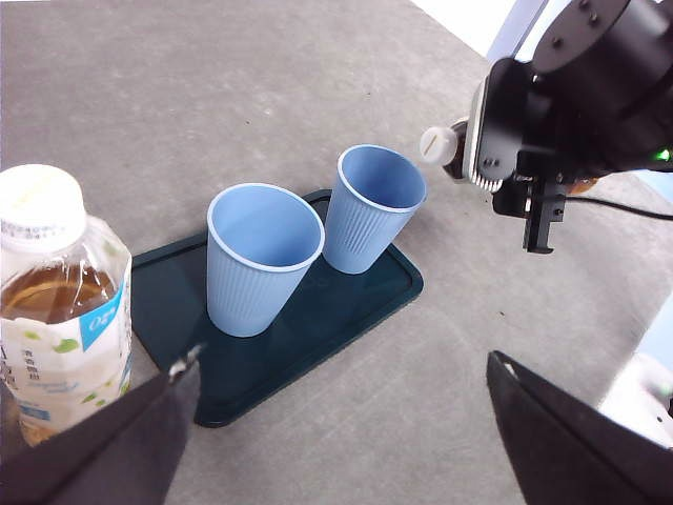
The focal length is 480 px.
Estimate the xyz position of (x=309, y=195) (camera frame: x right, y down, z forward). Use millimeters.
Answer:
(-39, -65, 537)

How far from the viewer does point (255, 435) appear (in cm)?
35.2

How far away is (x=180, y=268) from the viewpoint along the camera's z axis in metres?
0.417

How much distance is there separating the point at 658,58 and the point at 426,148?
5.50 inches

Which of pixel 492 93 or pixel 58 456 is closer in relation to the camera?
pixel 58 456

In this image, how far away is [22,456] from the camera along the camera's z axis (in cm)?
7.8

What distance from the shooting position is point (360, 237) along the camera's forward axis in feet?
1.402

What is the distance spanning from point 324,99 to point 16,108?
36.6cm

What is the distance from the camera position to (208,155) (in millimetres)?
526

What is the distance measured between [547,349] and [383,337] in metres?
0.189

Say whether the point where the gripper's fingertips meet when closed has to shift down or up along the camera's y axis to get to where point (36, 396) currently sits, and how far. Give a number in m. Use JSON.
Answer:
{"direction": "down", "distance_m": 0.039}

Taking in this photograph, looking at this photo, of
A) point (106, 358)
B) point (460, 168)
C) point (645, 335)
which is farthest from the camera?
point (645, 335)

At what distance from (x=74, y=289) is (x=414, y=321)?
33.5 centimetres

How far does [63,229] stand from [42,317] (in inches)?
1.49

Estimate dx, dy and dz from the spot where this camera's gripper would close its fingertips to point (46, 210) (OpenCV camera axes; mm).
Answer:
(-107, -45, 47)

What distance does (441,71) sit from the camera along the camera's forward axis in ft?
2.820

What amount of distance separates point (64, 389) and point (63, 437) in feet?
0.557

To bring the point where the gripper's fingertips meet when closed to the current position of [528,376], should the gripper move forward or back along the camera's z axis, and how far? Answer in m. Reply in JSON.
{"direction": "back", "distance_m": 0.019}

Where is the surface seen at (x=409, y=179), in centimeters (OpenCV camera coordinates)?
(6.0, -6.8, 44.0)

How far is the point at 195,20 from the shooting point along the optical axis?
0.692 metres

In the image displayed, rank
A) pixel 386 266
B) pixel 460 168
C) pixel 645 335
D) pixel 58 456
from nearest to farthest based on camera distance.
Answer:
pixel 58 456
pixel 460 168
pixel 386 266
pixel 645 335

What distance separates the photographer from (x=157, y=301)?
0.389 metres

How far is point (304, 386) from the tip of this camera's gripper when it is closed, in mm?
279

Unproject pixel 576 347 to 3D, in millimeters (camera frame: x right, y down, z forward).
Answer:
(253, 103, 523)

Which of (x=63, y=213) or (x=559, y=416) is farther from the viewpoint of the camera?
(x=63, y=213)

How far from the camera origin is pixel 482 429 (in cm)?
41.9

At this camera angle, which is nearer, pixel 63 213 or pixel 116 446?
pixel 116 446
